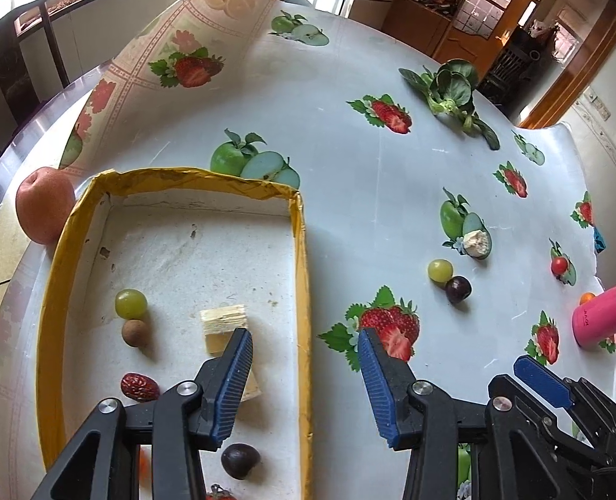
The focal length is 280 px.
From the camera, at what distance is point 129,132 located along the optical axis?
9.68 inches

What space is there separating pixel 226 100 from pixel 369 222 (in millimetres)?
209

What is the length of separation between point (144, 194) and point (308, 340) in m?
0.185

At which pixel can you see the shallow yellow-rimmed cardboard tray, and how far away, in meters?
(303, 256), 0.201 meters

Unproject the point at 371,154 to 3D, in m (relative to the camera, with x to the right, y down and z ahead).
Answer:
(0.070, -0.106, 0.292)

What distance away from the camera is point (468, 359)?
0.230 metres

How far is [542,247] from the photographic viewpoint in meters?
0.329

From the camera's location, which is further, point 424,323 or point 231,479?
point 424,323

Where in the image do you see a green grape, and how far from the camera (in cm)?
(130, 303), 17.2 cm

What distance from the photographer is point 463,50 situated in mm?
1463

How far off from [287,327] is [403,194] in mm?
189

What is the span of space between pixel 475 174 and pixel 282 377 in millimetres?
362

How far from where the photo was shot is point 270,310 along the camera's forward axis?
0.213m

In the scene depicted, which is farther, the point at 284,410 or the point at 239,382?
the point at 284,410

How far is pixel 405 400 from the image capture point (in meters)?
0.071

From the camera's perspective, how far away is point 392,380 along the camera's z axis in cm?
8.0

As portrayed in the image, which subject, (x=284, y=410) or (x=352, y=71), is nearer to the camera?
(x=284, y=410)

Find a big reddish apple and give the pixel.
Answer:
(44,206)

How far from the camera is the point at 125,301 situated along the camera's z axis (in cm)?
17.0

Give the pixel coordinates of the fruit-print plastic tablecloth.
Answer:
(364, 201)

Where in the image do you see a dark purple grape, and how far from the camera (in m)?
(240, 460), 0.140 m

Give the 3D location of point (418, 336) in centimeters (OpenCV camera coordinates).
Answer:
(10.2, 7.8, 23.3)
